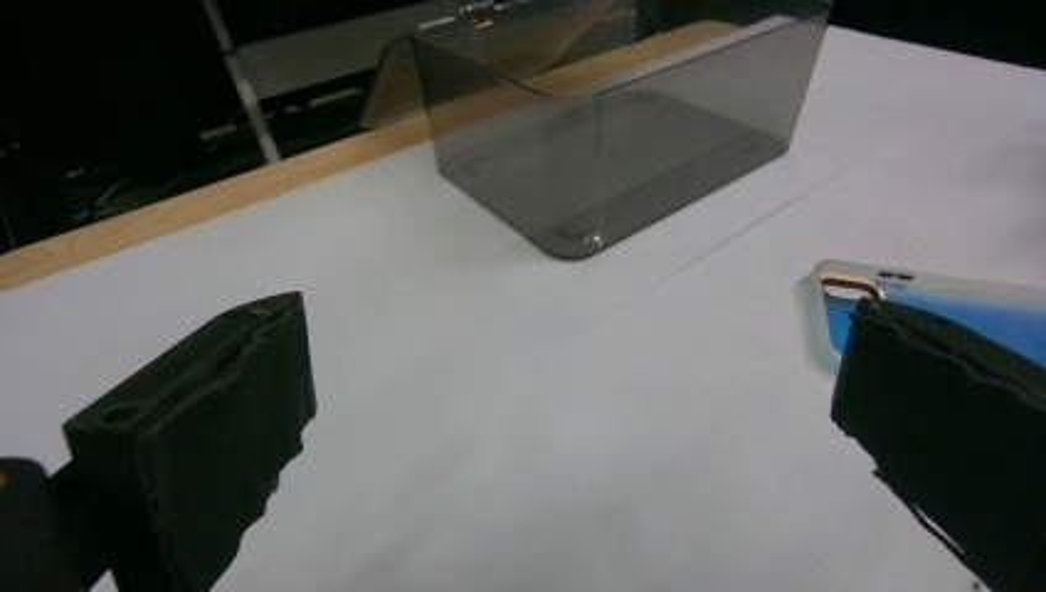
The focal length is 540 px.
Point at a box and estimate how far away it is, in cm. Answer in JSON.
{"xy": [613, 104], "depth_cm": 26.1}
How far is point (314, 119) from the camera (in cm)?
199.2
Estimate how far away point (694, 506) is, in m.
0.205
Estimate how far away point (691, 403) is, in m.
0.240
